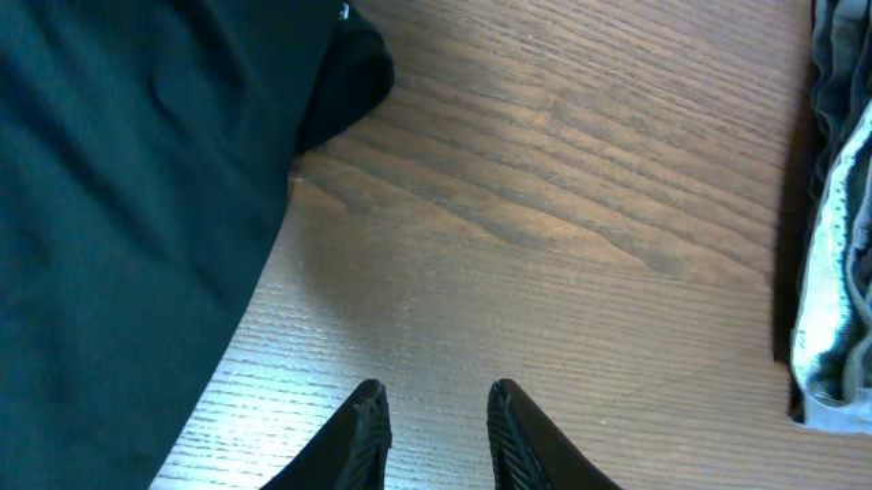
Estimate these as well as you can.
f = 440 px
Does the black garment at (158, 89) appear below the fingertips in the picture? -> No
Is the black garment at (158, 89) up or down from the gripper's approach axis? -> Up
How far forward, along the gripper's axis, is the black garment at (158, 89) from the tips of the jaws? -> 0.098m
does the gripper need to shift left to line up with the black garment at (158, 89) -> Yes
